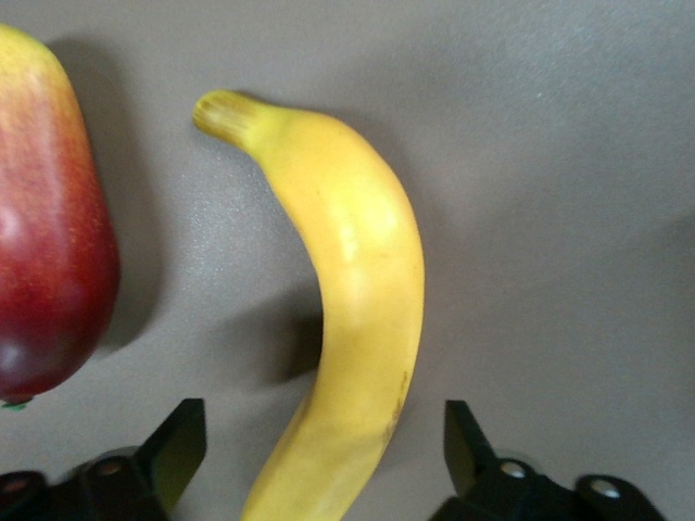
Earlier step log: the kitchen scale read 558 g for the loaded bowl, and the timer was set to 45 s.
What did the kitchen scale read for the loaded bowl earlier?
The scale read 558 g for the loaded bowl.
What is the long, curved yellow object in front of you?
It looks like a banana, possibly an artificial one.
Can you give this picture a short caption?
Two fruits near a gripper
More than 0.08 meters between the camera and point (x=513, y=195)?
Yes.
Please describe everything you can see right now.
A curved yellow banana lies on a plain grey surface between the two black jaws of my gripper. To its left is a glossy, mango-like fruit, mostly red with a yellow top, partly cut off by the edge of the view. Soft shadows fall beside both fruits.
Which one is deeper in the image, point (x=596, y=189) or the banana at (x=358, y=282)?
Point (x=596, y=189).
Work out how far the oblong fruit at (x=49, y=217) is from the banana at (x=358, y=282).
0.096 meters.
